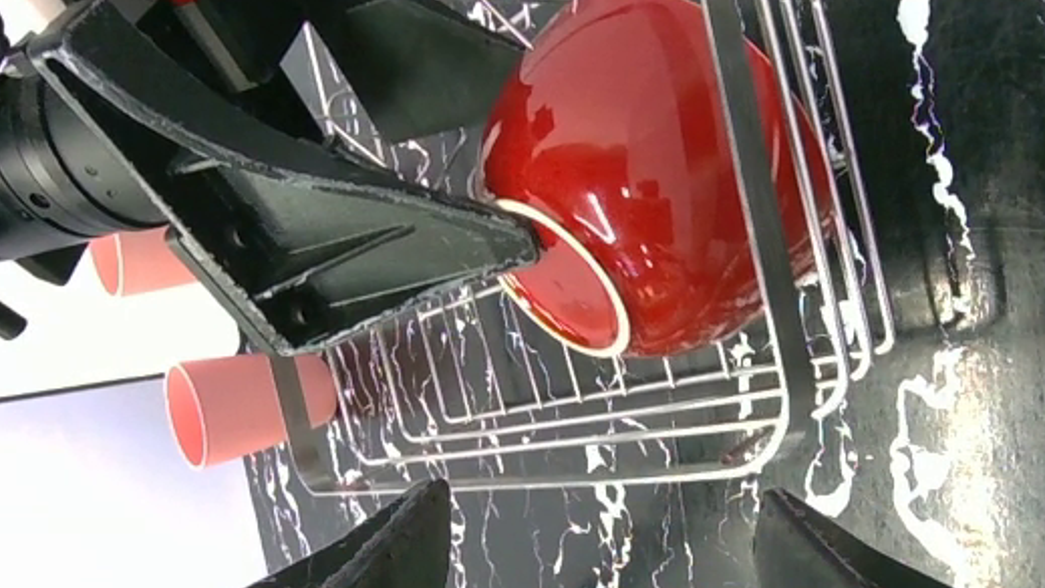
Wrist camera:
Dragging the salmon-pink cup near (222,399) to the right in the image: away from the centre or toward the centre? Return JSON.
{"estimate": "toward the centre"}
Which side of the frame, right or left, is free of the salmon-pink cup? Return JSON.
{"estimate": "right"}
